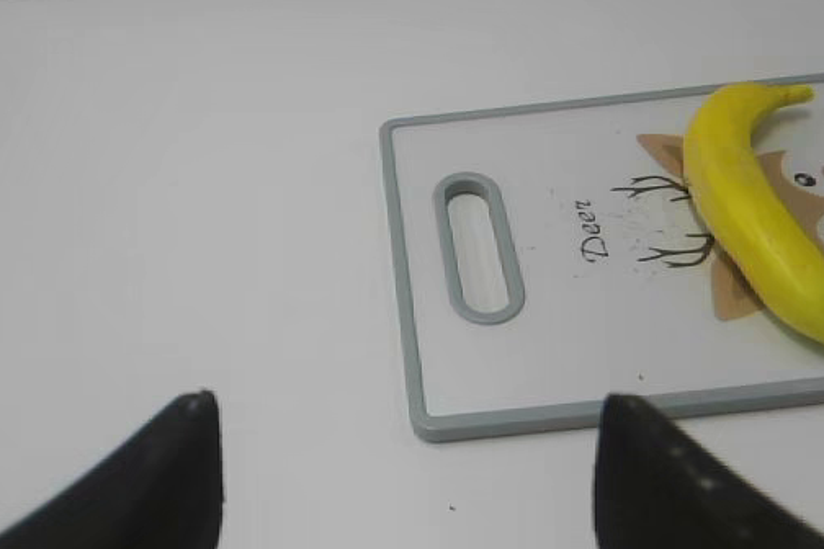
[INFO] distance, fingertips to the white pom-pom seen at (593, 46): White pom-pom not visible
